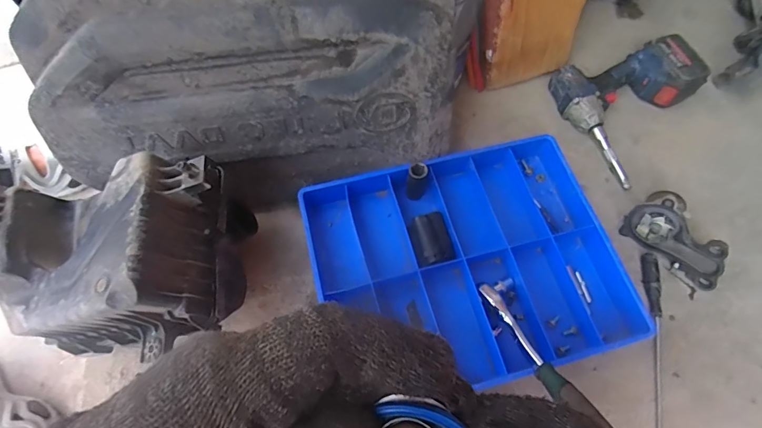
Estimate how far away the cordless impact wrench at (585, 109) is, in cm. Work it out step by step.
Edges: (578, 131), (685, 40)
True span across the view: about 26.2 cm
Span in pixels = sqrt((685 - 578)^2 + (131 - 40)^2) = 140 px
Focal length: about 400 px
Depth = focal length * true span / span in pixels = 400 * 26.2 / 140 = 74.9 cm
